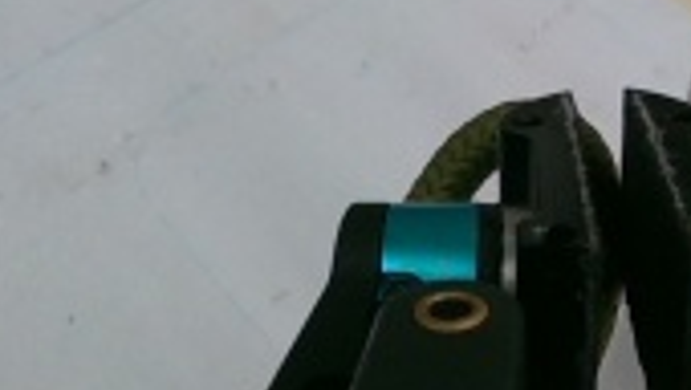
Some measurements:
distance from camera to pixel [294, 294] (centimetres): 29.2
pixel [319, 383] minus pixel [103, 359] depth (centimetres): -21.5
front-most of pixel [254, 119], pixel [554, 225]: pixel [554, 225]
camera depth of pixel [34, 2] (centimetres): 37.7
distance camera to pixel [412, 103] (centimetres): 32.6
